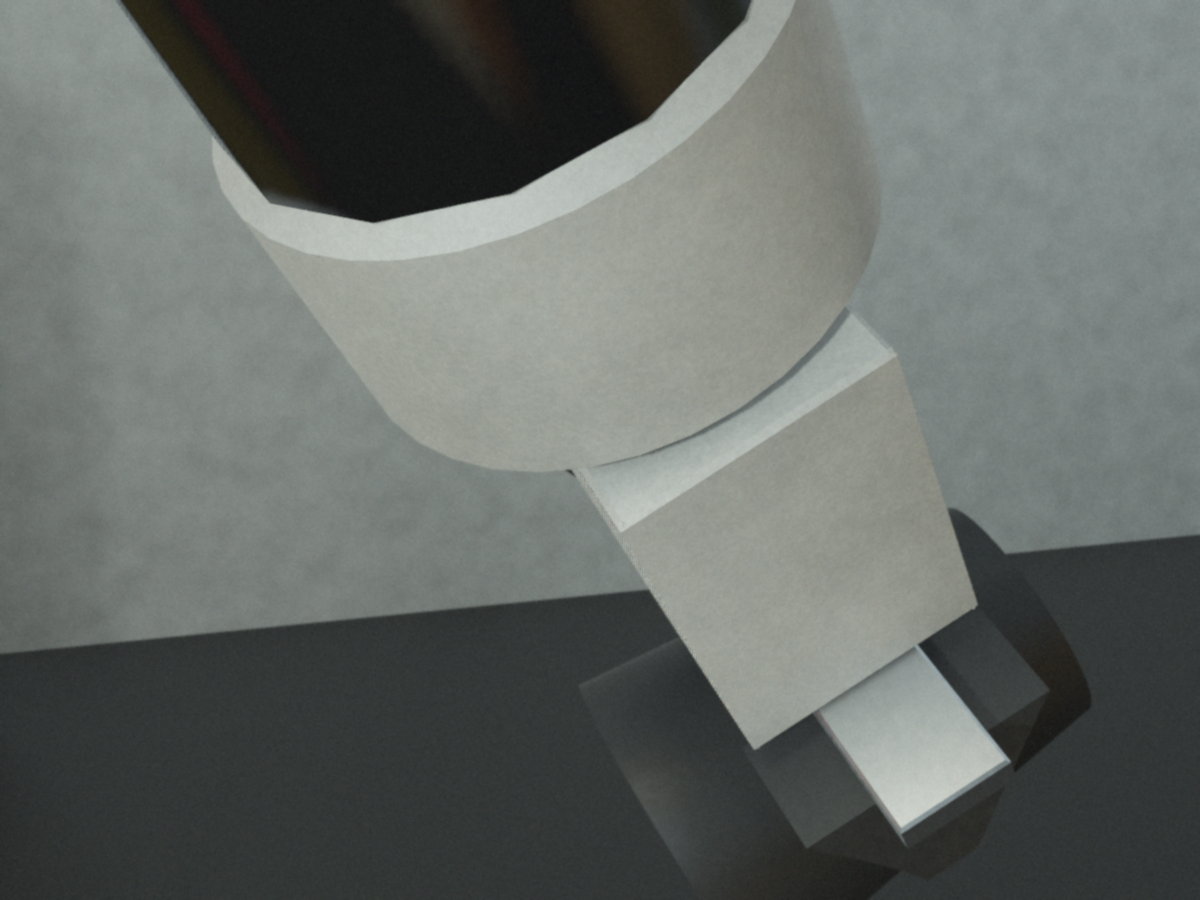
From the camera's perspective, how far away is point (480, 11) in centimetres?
13.4

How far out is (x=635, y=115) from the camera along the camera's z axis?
0.147 m

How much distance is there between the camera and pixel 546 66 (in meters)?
0.140

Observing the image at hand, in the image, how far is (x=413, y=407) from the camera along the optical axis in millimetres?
179

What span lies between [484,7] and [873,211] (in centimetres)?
6.5

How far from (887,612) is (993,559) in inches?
3.10

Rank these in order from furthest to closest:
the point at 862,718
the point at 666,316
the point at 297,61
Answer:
the point at 862,718 → the point at 666,316 → the point at 297,61

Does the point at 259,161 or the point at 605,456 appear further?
the point at 605,456

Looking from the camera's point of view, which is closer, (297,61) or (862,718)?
(297,61)

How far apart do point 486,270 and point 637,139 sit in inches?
0.77

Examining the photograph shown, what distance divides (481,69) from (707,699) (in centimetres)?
16.1

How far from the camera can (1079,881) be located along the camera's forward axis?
2172 mm

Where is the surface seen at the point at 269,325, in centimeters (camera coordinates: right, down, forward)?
(-56.8, -21.4, 265.1)

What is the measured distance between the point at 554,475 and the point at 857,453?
271.1 cm

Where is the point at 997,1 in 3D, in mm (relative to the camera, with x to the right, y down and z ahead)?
(723, -815, 2803)

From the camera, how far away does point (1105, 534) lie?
3.285m

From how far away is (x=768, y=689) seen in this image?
20.8cm

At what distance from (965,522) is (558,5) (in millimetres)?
177

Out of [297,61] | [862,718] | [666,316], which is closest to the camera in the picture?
[297,61]

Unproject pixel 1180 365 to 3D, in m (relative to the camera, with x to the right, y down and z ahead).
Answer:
(1.200, -0.175, 3.187)

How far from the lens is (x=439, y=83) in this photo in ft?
0.451

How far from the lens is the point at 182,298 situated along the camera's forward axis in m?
2.596
